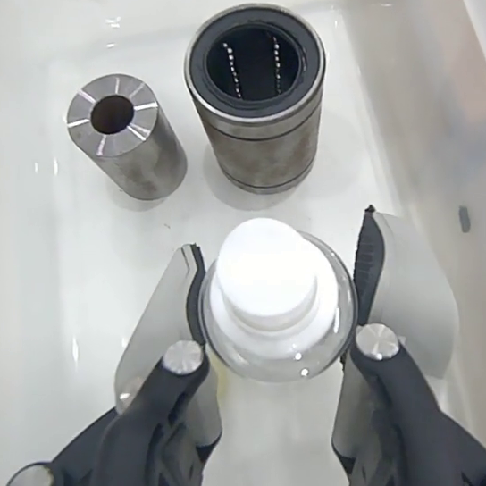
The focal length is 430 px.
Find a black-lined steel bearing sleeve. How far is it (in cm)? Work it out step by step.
Location: (259, 107)
Opposite edges: (190, 92), (320, 102)
Size in the image = √((320 − 190)² + (102 − 92)²) = 130 px
True size ≈ 4.7 cm
Distance from the camera = focal length × true size / size in the image = 430 × 4.7 / 130 = 15.5 cm
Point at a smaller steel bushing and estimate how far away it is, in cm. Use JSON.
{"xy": [123, 146], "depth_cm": 16.9}
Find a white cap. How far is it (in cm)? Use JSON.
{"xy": [266, 293], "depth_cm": 9.0}
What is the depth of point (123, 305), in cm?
20.6
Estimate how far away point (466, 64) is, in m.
0.135
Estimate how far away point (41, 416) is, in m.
0.190
